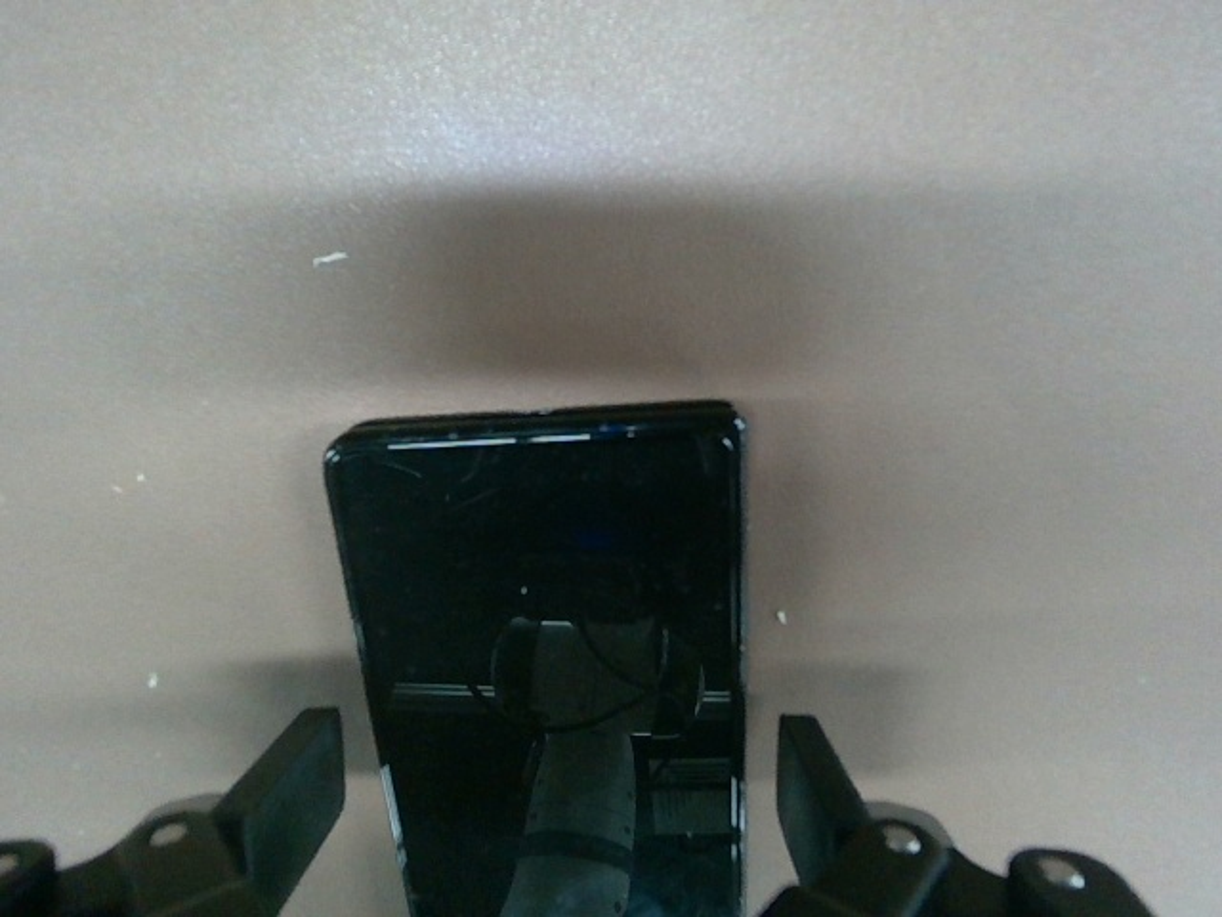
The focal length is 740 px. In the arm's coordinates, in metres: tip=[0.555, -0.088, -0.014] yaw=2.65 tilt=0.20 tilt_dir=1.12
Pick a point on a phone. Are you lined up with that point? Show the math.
Phone: at (499, 533)
Where the gripper would land: (567, 730)
Offset right in the picture: about -0.009 m
Offset up in the picture: about 0.057 m
Picture right, in the arm's axes = (cos(yaw), sin(yaw)) = (cos(2.65), sin(2.65)) = (-0.882, 0.472)
Picture up, in the arm's axes = (-sin(yaw), cos(yaw)) = (-0.472, -0.882)
Move = offset right * picture right + offset up * picture up = -0.009 * (-0.882, 0.472) + 0.057 * (-0.472, -0.882) = (-0.019, -0.055) m
Target = tip + move = (0.555, -0.088) + (-0.019, -0.055) = (0.536, -0.143) m
Length of the move = sqrt((-0.019)^2 + (-0.055)^2) = 0.058 m
Lined up (within 0.02 m)? 0.058 >= 0.02, so no
